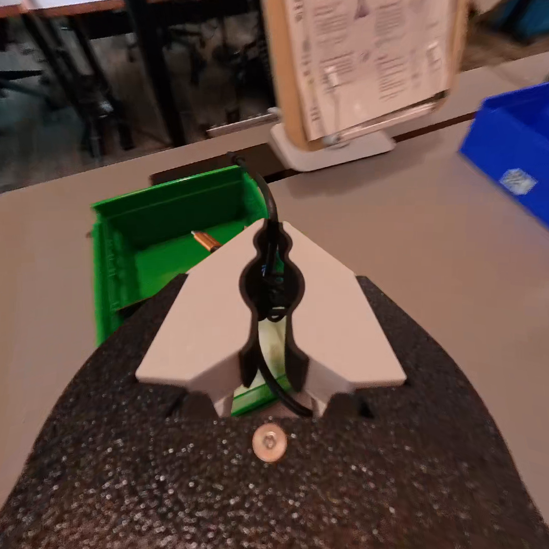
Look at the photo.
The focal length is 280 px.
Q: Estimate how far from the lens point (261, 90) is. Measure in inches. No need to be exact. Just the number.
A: 76
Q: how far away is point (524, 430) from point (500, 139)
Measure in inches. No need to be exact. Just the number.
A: 18
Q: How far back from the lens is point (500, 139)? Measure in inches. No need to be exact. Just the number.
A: 18
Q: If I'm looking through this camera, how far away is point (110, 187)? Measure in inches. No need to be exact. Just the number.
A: 20
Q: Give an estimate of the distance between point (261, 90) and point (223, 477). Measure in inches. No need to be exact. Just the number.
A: 93
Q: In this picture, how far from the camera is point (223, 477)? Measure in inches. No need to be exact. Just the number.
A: 2
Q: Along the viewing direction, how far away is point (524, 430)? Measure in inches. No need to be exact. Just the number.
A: 13
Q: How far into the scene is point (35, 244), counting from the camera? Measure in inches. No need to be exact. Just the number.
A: 17
